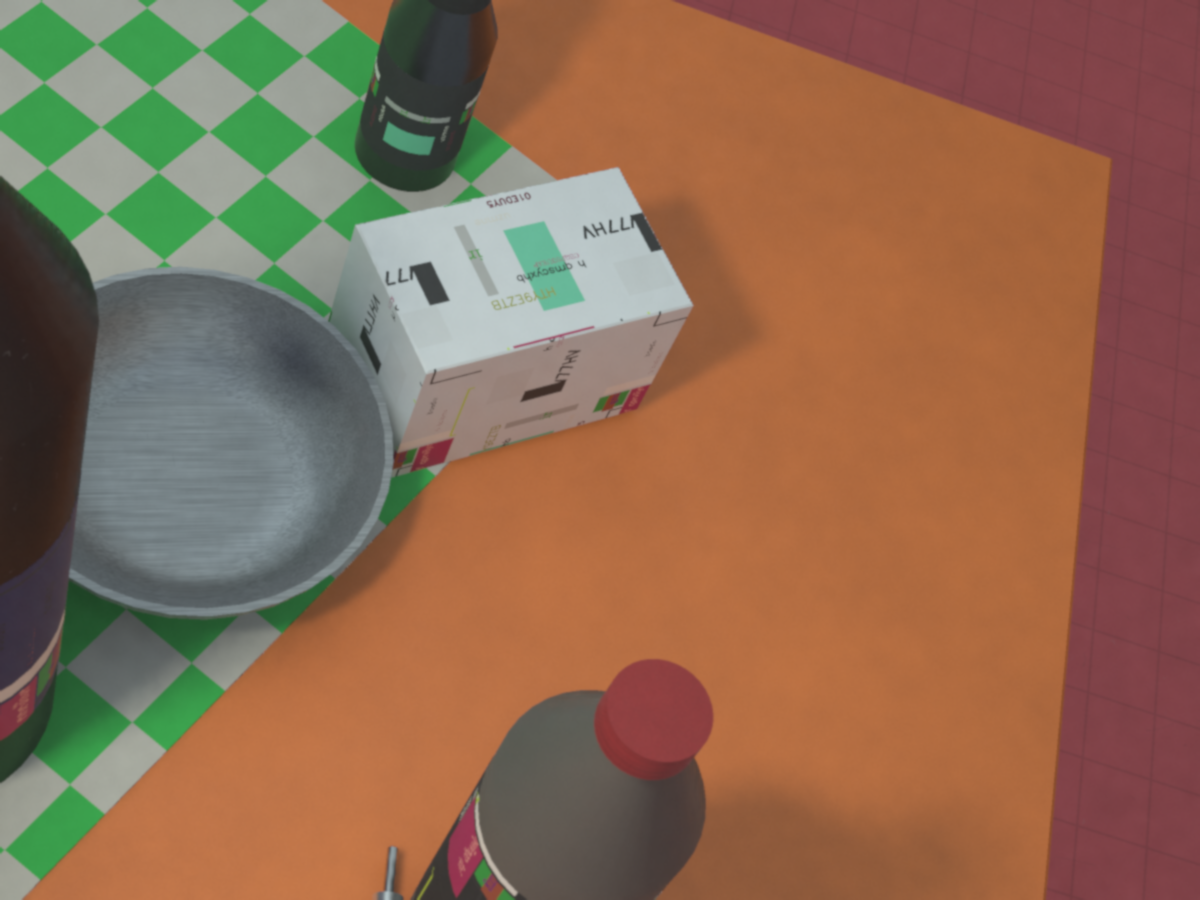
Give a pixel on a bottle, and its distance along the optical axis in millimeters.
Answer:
(585,796), 576 millimeters

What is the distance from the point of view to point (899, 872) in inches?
30.63

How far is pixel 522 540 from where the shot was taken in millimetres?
807

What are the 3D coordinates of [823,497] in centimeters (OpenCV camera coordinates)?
(9.2, 2.0, 85.5)

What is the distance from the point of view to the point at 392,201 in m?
0.871

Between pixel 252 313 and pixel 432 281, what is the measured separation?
0.264ft

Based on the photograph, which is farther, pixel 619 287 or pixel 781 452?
pixel 781 452

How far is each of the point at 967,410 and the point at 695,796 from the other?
13.70 inches

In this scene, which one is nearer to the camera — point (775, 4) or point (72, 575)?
point (72, 575)

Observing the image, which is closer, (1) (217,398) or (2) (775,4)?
(1) (217,398)

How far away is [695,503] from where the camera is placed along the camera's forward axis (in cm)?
83.7

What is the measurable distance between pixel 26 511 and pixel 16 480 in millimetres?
21

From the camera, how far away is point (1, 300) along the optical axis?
1.607 feet

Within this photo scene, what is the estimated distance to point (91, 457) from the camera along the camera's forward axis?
76.9cm

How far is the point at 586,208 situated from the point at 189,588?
20.7cm

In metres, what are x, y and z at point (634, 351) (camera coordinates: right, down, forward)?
(0.013, -0.038, 0.799)

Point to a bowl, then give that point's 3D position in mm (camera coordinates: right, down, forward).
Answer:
(222, 447), at (-142, -1, 786)

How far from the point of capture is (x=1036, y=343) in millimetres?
929

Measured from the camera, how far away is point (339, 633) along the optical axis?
2.513 ft
